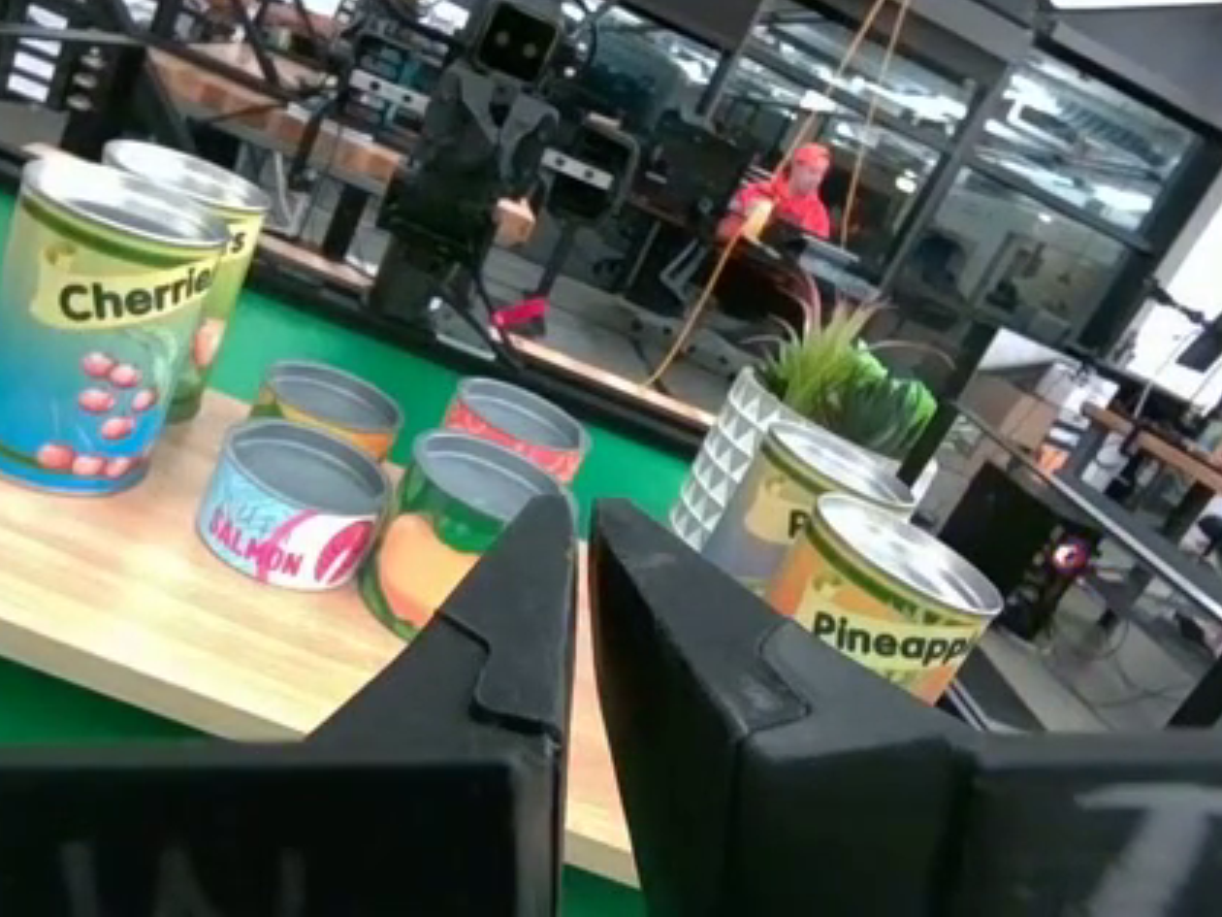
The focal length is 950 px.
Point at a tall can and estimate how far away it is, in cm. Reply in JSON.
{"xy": [880, 592], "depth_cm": 32.5}
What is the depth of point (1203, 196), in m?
4.489
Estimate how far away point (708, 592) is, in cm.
8.0
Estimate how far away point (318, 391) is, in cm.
42.0
